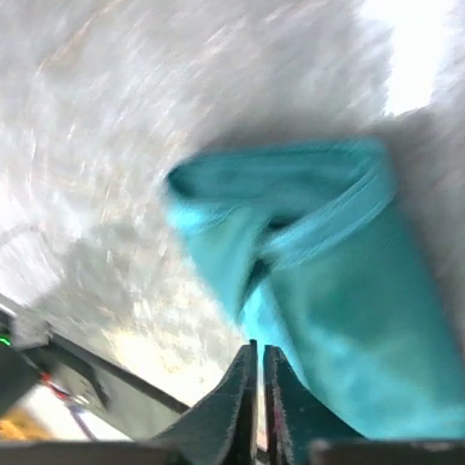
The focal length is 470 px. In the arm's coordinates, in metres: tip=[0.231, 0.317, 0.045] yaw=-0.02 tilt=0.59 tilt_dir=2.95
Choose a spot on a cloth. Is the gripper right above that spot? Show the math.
Cloth: pixel (294, 231)
Going straight down, the gripper lands at: (315, 289)
Offset right in the image ~ 0.005 m, after correcting for the viewing angle (in raw pixels, the point is left of the landing spot)
Offset up in the image ~ 0.045 m
Image right, in the arm's axes = (cos(yaw), sin(yaw)) = (cos(-0.02), sin(-0.02)) = (1.000, -0.020)
Image up, in the arm's axes = (-sin(yaw), cos(yaw)) = (0.020, 1.000)
Move = offset right * image right + offset up * image up = 0.005 * (1.000, -0.020) + 0.045 * (0.020, 1.000) = (0.006, 0.045) m
New position = tip + move = (0.231, 0.317) + (0.006, 0.045) = (0.237, 0.362) m
Distance to move = sqrt(0.006**2 + 0.045**2) = 0.045 m
Lined up (within 0.02 m)? 0.045 >= 0.02, so no
